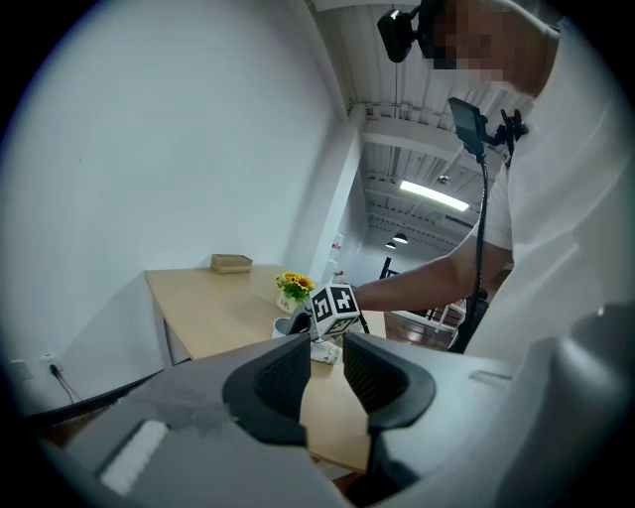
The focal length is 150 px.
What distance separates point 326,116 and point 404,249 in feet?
12.399

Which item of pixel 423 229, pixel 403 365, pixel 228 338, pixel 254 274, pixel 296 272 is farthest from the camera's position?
pixel 423 229

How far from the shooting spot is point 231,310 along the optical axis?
48.2 centimetres

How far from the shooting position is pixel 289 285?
1.925ft

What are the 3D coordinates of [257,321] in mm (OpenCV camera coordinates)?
(-219, 230, 475)

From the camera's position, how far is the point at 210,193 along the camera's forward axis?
628mm

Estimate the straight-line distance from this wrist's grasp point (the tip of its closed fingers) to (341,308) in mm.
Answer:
147

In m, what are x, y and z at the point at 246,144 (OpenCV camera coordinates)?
(-0.416, -0.633, 0.679)

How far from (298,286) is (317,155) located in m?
1.350

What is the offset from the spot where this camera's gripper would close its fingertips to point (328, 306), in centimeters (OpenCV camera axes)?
(0.7, 3.3, 14.0)

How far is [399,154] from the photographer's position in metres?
1.949

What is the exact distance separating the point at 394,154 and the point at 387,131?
26.85 inches

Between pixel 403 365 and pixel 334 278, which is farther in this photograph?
pixel 334 278

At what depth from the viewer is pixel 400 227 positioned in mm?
3923

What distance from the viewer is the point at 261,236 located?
3.560 feet

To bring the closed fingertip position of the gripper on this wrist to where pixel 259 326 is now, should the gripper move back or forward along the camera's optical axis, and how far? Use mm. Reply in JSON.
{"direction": "forward", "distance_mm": 344}

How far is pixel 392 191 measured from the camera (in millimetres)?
2966

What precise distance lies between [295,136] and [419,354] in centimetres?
135.7

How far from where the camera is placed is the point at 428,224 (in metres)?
3.570

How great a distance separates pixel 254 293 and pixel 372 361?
700 millimetres

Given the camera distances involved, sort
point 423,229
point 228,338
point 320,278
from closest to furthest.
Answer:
point 228,338
point 320,278
point 423,229

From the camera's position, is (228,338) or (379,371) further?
(228,338)

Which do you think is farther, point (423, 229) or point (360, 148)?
point (423, 229)

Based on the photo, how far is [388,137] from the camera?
145.4cm

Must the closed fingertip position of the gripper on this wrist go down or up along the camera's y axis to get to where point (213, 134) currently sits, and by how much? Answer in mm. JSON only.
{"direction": "up", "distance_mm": 630}

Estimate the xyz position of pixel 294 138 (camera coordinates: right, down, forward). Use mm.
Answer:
(-202, -911, 972)

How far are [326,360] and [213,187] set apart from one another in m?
0.893
